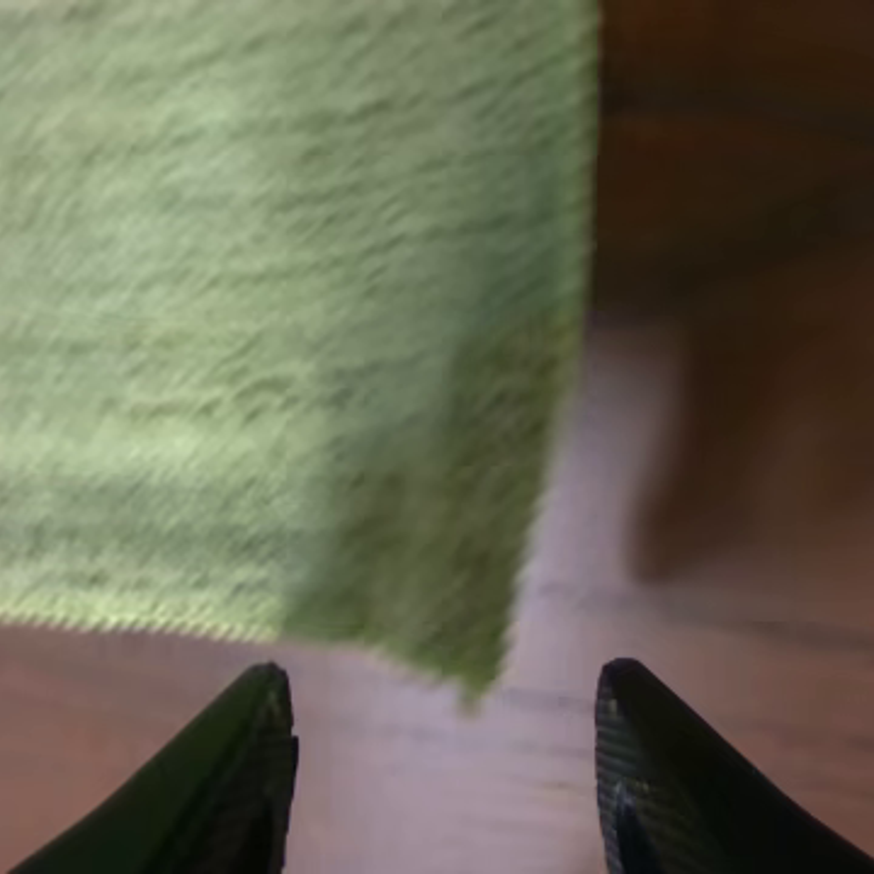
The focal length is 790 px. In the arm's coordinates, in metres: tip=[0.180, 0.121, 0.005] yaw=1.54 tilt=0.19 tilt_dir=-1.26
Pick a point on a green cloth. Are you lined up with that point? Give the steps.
Green cloth: pixel (127, 268)
Spot straight below the gripper: (461, 605)
Gap right in the picture ≈ -0.040 m
Gap up in the picture ≈ 0.049 m
Picture right, in the arm's axes = (cos(yaw), sin(yaw)) = (cos(1.54), sin(1.54)) = (0.031, 1.000)
Picture up, in the arm's axes = (-sin(yaw), cos(yaw)) = (-1.000, 0.031)
Move = gap right × picture right + gap up × picture up = -0.040 × (0.031, 1.000) + 0.049 × (-1.000, 0.031) = (-0.050, -0.038) m
New position = tip + move = (0.180, 0.121) + (-0.050, -0.038) = (0.130, 0.083) m
Distance to move = √((-0.050)² + (-0.038)²) = 0.063 m
Lined up (within 0.02 m)? 0.063 ≥ 0.02, so no
